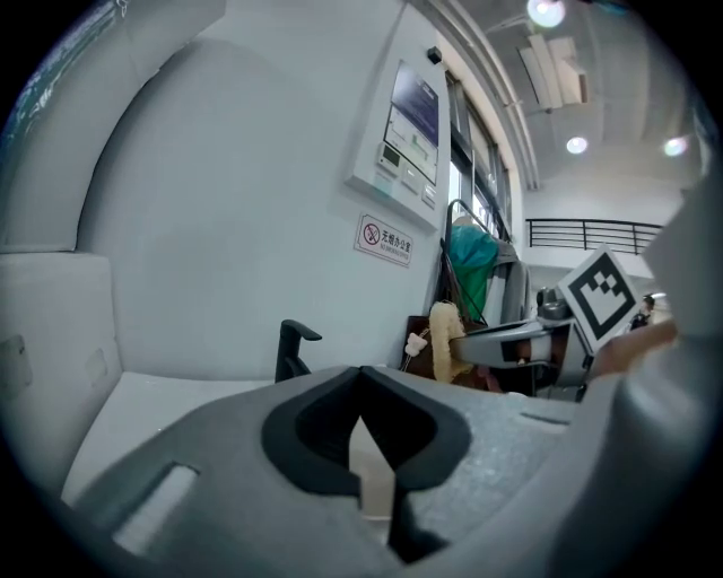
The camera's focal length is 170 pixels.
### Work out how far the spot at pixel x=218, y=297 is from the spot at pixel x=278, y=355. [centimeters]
17.4 cm

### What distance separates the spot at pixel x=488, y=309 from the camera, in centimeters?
64.0 cm

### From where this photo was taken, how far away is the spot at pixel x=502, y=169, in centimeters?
281.1 cm

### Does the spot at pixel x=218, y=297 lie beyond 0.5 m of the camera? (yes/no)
No

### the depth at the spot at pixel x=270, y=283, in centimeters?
35.6 cm

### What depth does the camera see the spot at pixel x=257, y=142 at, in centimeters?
28.4 cm

